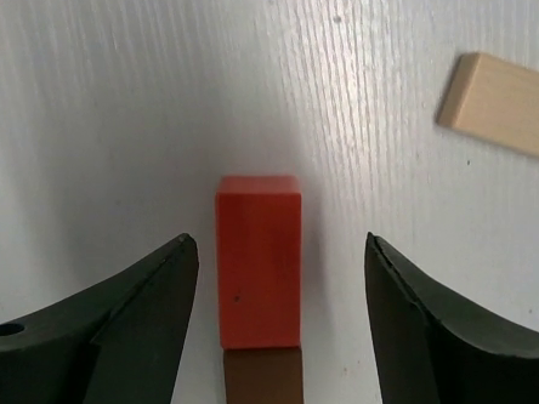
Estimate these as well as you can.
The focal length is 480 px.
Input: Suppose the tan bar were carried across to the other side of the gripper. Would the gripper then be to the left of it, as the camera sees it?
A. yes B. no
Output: B. no
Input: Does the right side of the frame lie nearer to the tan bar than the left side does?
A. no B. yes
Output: B. yes
